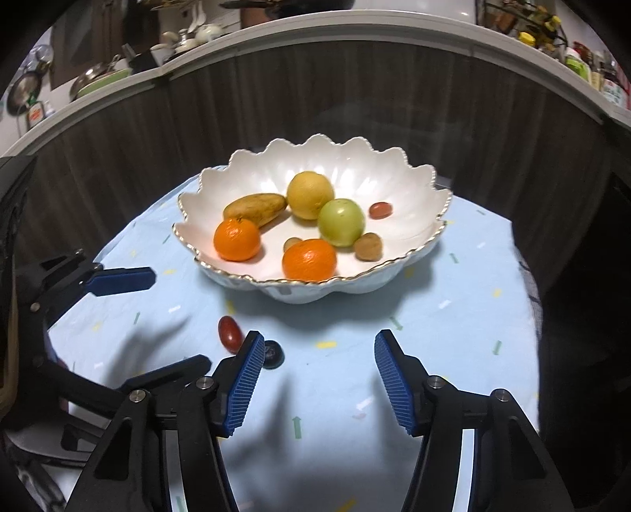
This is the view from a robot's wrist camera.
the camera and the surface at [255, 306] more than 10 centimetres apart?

yes

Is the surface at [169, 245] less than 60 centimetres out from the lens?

yes

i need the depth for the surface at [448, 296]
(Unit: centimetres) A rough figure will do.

around 20 centimetres

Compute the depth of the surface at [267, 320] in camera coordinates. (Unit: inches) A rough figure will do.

around 8 inches

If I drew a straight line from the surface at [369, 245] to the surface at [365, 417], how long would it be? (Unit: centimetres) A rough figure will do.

around 15 centimetres

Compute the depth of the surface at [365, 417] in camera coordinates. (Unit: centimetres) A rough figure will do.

around 14 centimetres

